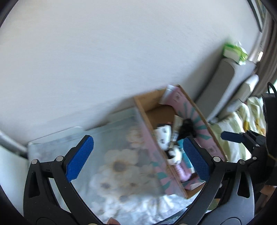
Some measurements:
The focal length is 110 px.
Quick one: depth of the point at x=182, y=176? 23.6 cm.
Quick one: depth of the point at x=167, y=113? 39.4 cm.
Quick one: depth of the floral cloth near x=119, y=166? 29.1 cm.
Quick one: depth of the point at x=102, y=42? 16.3 cm.
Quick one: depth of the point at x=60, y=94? 20.3 cm.
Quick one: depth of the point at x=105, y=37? 15.7 cm.
